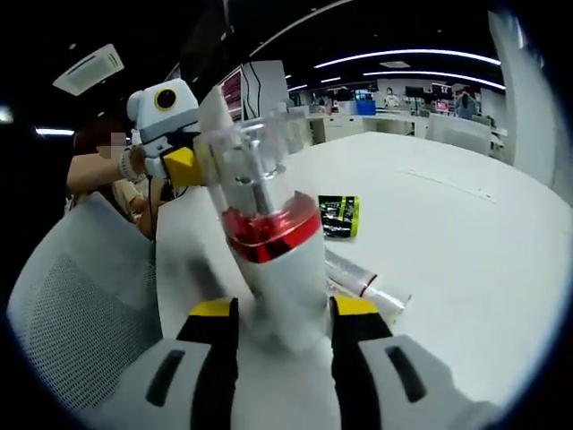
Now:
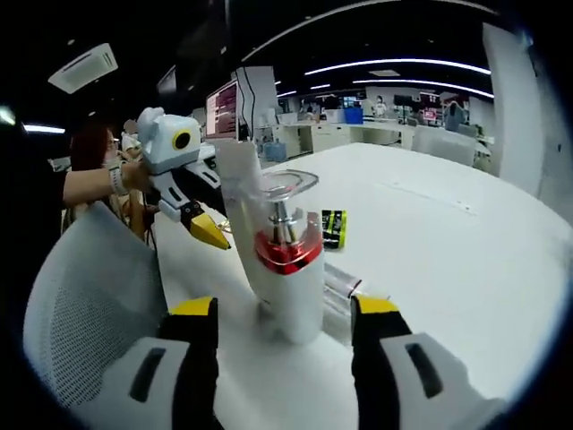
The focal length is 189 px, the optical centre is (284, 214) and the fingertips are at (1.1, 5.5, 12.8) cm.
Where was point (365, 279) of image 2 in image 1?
[380, 273]
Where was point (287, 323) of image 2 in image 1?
[280, 325]
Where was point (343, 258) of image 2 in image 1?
[355, 249]
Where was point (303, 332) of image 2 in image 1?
[301, 339]
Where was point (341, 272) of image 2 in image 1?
[353, 265]
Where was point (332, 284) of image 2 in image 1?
[340, 279]
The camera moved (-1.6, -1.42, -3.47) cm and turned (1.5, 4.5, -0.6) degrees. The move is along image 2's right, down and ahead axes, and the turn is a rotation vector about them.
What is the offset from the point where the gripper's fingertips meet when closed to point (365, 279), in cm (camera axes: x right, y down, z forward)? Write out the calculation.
Match in image 1: (380, 273)
Lens distortion: too large to triangulate
Depth by eye ≈ 22.3 cm
Right of the camera ≈ 10.7 cm
Down from the camera ≈ 8.6 cm
From the fingertips = (right, down, depth) - fingertips = (10.7, 8.6, 22.3) - (1.1, 5.5, 12.8) = (9.6, 3.1, 9.5) cm
Would the fingertips close on that exact spot? no
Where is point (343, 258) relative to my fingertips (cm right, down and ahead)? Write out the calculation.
Match in image 1: (355, 249)
Lens distortion: small
Corrected for the turn = (355, 249) rotated by (-1.5, -4.5, 0.6) degrees = (338, 254)
Parallax in x = 338 - 343 = -5 px, too small to triangulate
Depth by eye ≈ 26.5 cm
Right of the camera ≈ 8.7 cm
Down from the camera ≈ 6.5 cm
From the fingertips = (right, down, depth) - fingertips = (8.7, 6.5, 26.5) - (1.1, 5.5, 12.8) = (7.6, 1.0, 13.7) cm
Would the fingertips close on that exact spot? no
